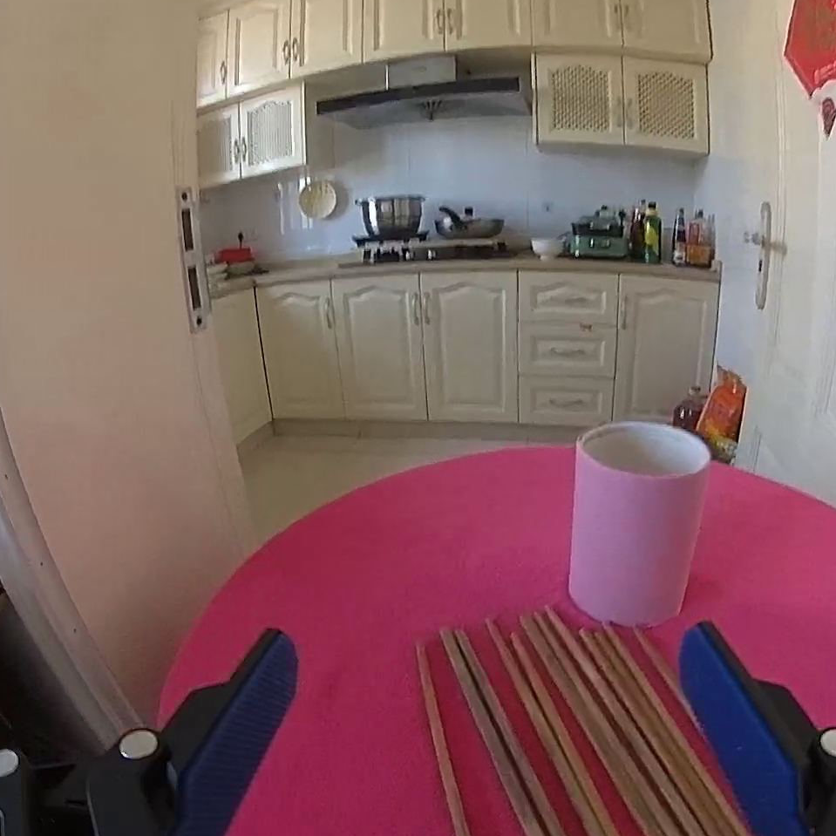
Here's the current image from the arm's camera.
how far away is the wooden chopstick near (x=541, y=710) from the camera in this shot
Around 260 mm.

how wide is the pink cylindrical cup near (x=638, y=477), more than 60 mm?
Yes.

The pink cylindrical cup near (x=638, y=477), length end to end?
Around 124 mm.

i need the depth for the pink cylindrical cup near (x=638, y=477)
Around 265 mm.

